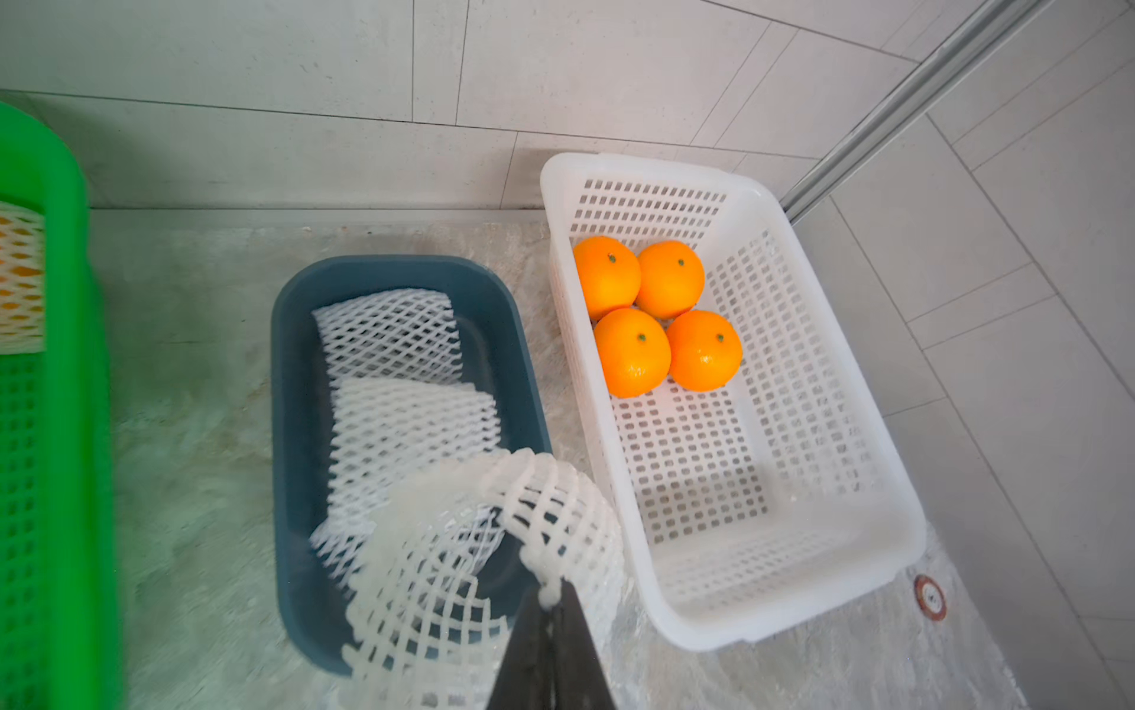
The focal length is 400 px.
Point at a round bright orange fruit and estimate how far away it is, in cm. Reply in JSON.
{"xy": [703, 338], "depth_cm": 34.8}
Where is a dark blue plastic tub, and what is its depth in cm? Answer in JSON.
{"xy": [337, 279], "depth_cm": 27.8}
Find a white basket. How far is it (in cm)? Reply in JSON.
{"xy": [754, 481], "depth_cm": 38.2}
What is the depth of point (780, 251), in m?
0.400
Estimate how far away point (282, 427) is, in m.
0.222
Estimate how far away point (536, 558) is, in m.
0.104
